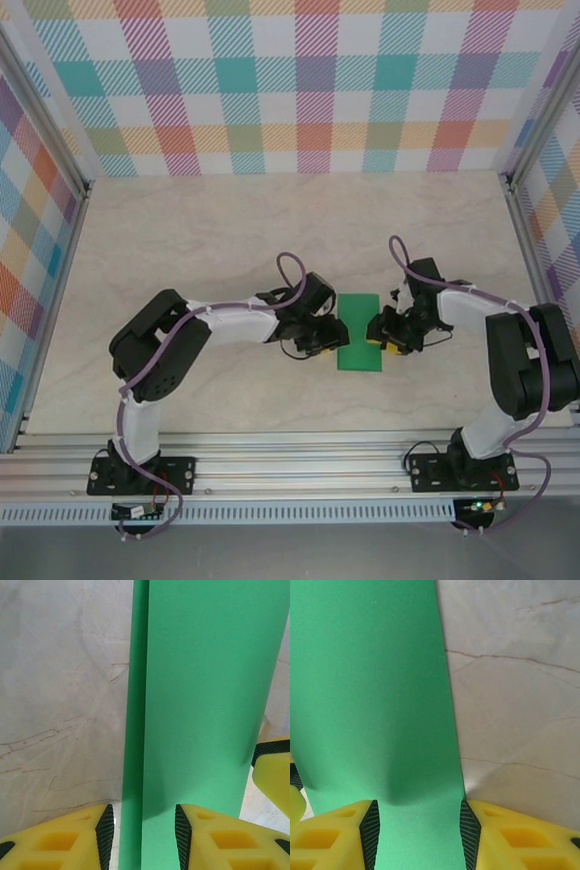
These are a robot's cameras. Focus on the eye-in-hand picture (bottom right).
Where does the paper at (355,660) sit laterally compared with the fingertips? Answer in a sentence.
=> In the left-right direction, the paper at (355,660) is displaced from the claw by 0.9 inches left.
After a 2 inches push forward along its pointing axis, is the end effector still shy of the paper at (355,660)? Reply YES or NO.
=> NO
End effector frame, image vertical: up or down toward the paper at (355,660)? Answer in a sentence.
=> The gripper, to aim squarely at the paper at (355,660), must move in the image up.
